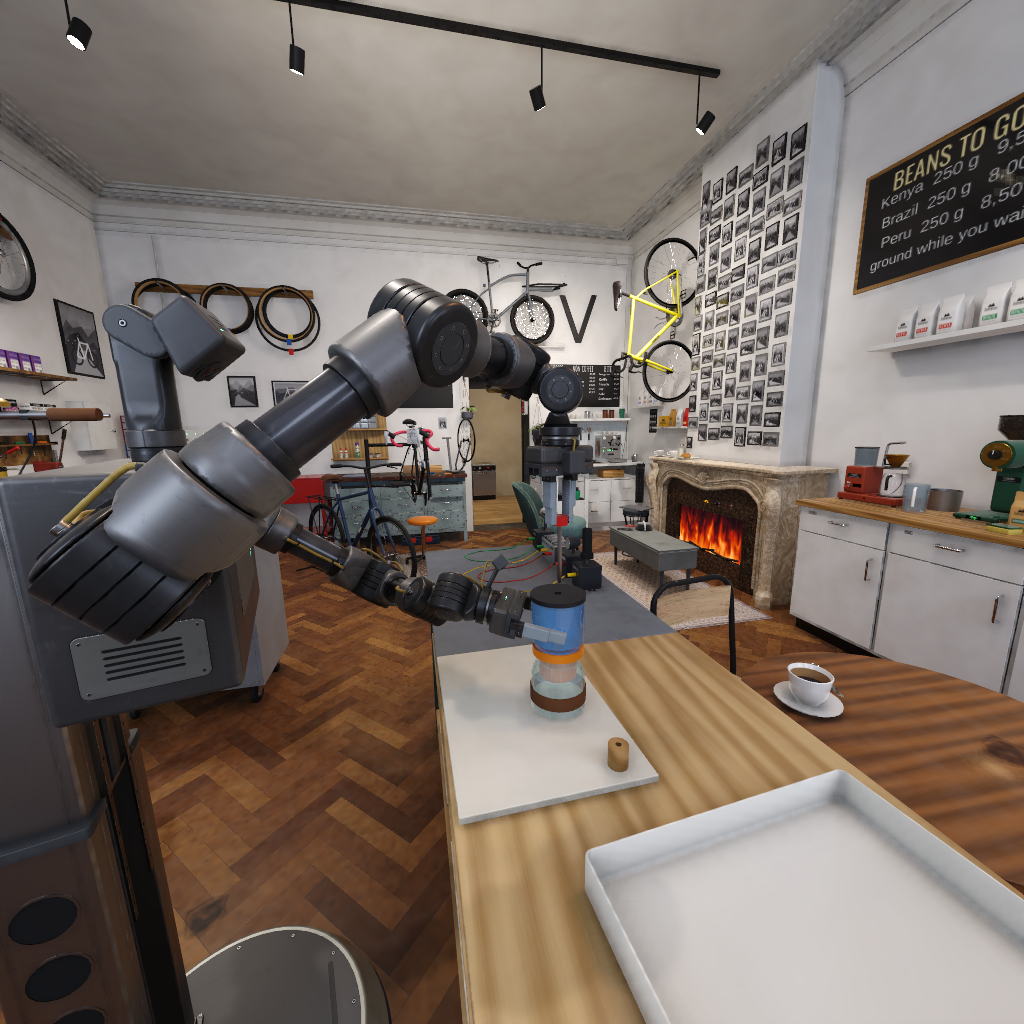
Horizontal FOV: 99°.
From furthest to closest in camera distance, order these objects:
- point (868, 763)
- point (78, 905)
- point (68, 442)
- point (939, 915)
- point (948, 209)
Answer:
1. point (68, 442)
2. point (948, 209)
3. point (868, 763)
4. point (78, 905)
5. point (939, 915)

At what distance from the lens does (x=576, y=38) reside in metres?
2.80

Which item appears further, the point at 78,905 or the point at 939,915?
the point at 78,905

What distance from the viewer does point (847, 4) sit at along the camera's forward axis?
2.60m

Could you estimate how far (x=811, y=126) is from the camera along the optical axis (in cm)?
300.7

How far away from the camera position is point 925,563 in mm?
2173

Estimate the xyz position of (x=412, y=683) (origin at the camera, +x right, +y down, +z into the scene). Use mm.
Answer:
(-555, 957, 2432)

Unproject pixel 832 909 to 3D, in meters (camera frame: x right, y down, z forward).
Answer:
(0.350, 0.434, 0.476)

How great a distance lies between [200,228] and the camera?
188.40 inches

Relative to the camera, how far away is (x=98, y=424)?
14.025ft

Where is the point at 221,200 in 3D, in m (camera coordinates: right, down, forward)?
(-3.044, -3.264, 4.571)

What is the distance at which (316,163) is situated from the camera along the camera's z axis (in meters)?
4.05

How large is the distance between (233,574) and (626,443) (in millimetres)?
6224

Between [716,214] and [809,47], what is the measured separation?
44.58 inches

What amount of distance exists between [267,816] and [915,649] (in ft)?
10.06

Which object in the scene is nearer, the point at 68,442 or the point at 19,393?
the point at 19,393

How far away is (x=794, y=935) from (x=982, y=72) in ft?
13.10

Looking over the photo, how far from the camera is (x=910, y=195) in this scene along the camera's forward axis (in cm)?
265.3

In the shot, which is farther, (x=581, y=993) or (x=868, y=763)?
(x=868, y=763)

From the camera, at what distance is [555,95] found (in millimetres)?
3274

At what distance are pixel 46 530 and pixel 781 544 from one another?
3817mm

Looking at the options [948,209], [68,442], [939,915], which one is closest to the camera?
[939,915]

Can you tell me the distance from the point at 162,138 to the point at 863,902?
19.174 ft
